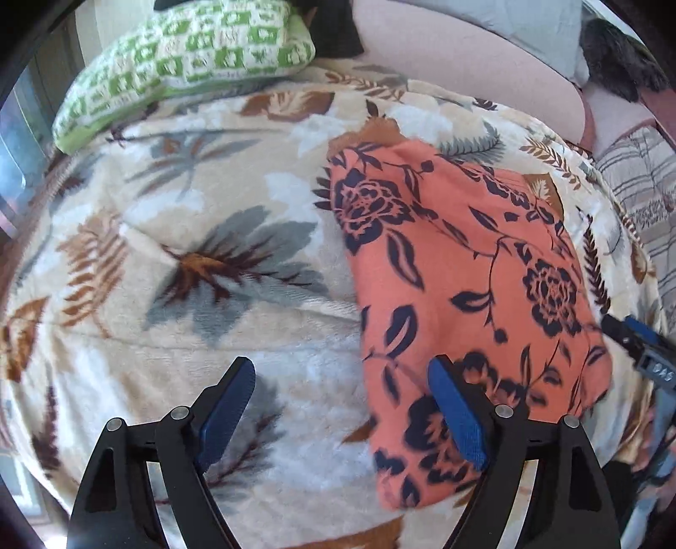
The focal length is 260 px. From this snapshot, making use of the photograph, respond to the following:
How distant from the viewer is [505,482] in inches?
1.59

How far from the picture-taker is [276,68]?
0.286 metres

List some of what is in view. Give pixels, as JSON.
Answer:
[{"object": "leaf-print blanket", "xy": [190, 262]}]

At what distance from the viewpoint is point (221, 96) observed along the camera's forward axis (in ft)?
1.011

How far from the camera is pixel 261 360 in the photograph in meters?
0.168

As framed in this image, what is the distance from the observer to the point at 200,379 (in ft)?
0.496
